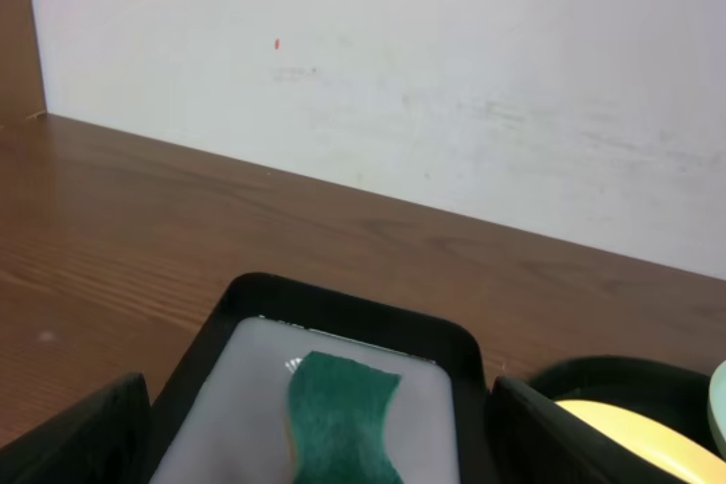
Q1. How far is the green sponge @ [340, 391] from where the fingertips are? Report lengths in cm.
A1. 18.4 centimetres.

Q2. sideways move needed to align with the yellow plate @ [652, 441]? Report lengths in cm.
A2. Right 22.8 centimetres.

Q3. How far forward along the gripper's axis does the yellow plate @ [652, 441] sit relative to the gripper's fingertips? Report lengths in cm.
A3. 13.6 centimetres.

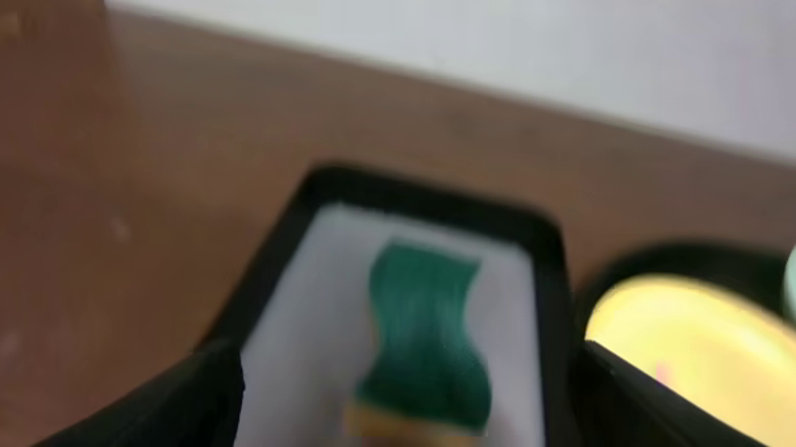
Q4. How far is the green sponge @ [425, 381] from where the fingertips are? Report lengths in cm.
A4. 12.7 centimetres.

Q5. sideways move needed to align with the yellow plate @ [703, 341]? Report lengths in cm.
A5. Right 20.4 centimetres.

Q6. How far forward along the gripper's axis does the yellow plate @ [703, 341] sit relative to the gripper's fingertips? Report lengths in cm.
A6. 15.3 centimetres.

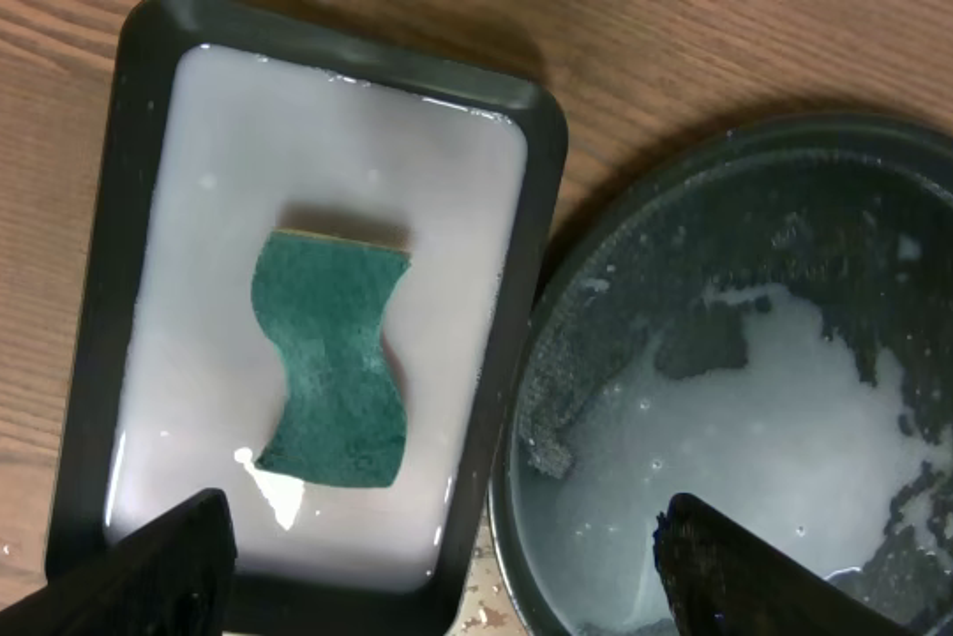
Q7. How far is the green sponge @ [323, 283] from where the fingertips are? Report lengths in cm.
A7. 17.6 centimetres.

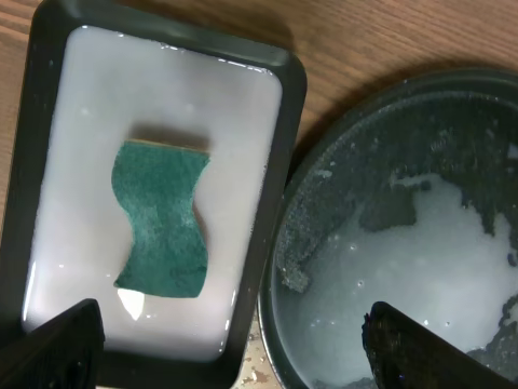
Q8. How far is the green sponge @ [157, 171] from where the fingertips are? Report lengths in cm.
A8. 17.6 centimetres.

